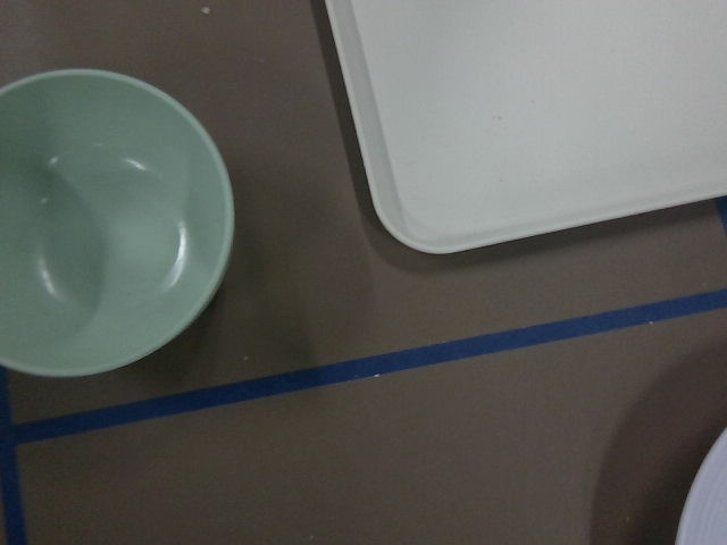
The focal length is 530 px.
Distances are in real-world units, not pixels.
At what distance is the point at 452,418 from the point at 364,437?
0.151ft

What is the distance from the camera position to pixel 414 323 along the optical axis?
27.4cm

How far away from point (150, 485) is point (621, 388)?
243 millimetres

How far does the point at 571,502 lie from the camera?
263mm

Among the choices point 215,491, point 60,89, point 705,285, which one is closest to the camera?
point 60,89

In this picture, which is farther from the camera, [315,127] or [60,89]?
[315,127]

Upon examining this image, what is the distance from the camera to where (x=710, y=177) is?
0.287 m

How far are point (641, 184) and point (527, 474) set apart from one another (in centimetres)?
16.5

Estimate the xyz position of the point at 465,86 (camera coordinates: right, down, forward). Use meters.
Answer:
(0.056, -0.104, 0.292)

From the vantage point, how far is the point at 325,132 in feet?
0.938

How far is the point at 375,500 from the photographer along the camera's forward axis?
0.856 ft

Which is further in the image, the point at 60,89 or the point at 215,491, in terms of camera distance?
the point at 215,491

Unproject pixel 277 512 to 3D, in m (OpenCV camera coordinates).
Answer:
(-0.042, 0.117, 0.259)

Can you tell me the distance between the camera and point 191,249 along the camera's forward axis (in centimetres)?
25.7

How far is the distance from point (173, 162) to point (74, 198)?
0.056 m

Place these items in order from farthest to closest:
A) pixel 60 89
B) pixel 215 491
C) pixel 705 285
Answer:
pixel 705 285 > pixel 215 491 > pixel 60 89

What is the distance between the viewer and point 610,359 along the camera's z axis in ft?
0.898

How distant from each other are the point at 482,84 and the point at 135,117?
18.1cm

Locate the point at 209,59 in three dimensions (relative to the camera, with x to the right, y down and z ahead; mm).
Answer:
(-85, -119, 292)

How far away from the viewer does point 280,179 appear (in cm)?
28.2

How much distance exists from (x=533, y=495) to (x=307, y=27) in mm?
276

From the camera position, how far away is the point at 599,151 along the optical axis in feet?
0.946
